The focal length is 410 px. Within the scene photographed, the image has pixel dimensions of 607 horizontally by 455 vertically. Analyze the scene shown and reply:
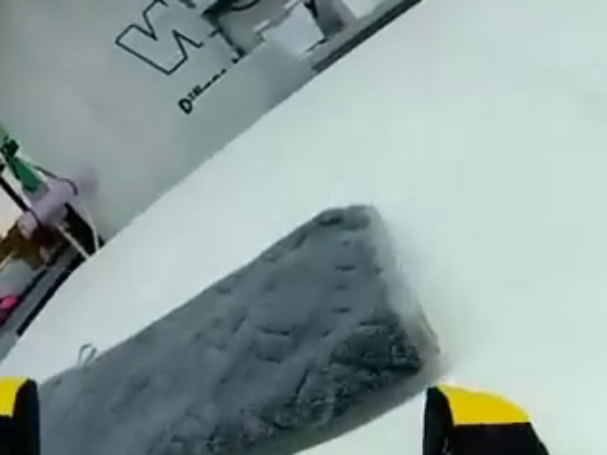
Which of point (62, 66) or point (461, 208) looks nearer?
point (461, 208)

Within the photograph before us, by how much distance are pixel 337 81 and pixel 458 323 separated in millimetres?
638

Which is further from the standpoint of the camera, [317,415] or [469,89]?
[469,89]

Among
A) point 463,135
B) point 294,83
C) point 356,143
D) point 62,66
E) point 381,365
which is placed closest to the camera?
point 381,365

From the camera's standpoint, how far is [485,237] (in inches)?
7.74

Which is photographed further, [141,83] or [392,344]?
[141,83]

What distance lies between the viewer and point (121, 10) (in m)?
2.229

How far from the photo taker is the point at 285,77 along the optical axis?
4.832 feet

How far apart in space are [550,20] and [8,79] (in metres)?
3.208

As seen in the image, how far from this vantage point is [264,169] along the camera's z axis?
577 mm

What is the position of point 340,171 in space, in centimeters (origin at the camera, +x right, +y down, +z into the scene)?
(3.7, -5.3, 38.6)

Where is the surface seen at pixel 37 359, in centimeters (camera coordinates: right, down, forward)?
(-48.6, 26.5, 61.4)

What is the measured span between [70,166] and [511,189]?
302.4 centimetres

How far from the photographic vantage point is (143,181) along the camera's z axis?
2.725 metres

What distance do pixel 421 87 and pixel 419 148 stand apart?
5.29 inches

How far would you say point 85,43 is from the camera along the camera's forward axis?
2.279 m

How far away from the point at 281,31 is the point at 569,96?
203.6cm

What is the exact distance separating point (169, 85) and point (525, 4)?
252.0 centimetres

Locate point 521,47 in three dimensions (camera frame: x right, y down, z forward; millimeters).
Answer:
(211, -159, 311)

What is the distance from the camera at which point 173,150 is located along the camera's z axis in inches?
105.63

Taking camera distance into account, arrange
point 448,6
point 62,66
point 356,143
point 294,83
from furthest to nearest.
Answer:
point 62,66 > point 294,83 > point 448,6 > point 356,143

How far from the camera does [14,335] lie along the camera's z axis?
6.305ft

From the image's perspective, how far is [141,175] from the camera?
8.889 ft
